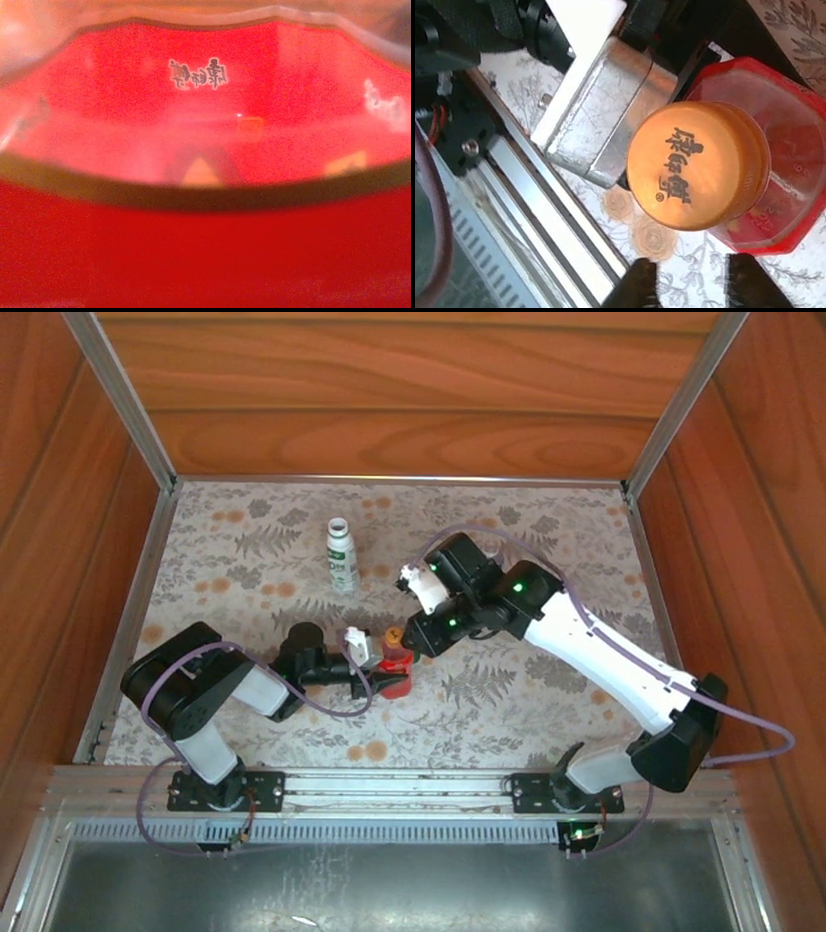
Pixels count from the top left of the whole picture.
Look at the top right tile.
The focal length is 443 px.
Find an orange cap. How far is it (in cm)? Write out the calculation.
Pixel: (696, 166)
Endpoints: (627, 166), (770, 166)
Apparent size = 770 - 627 = 143 px
Real size: about 3.2 cm
Distance = focal length * real size / apparent size = 443 * 3.2 / 143 = 9.9 cm
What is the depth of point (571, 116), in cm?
12.6
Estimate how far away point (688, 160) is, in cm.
9.4
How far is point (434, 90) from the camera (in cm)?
40.7
